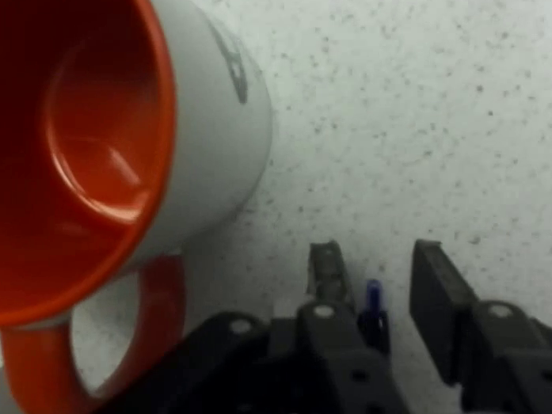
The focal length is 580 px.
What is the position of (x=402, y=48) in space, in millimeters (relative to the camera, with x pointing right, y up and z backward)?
(39, 49, -182)

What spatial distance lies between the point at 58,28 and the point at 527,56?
0.138 meters

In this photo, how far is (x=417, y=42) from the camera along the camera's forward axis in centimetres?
18.1

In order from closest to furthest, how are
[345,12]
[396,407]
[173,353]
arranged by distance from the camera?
[396,407]
[173,353]
[345,12]

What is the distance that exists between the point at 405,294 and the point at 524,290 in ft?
0.120

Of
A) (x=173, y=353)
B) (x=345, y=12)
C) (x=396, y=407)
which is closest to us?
(x=396, y=407)

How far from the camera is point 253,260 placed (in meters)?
0.198

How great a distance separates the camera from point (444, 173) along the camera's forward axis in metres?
0.184

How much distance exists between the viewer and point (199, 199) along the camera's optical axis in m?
0.124

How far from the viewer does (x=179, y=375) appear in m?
0.104

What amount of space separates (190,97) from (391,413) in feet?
0.210

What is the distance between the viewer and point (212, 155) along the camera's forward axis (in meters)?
0.125

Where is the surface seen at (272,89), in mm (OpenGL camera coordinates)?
(-1, 38, -190)

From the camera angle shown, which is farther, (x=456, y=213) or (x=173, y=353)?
(x=456, y=213)

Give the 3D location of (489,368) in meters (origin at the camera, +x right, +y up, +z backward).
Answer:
(0.040, -0.030, -0.109)

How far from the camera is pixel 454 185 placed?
0.604 ft

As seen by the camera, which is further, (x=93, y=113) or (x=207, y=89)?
(x=93, y=113)

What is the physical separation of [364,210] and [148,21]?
0.362 feet

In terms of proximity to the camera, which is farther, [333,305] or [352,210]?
[352,210]

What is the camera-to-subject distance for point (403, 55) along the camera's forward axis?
18.2 cm

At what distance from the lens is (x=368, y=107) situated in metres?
0.186

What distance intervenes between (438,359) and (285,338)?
0.143 ft
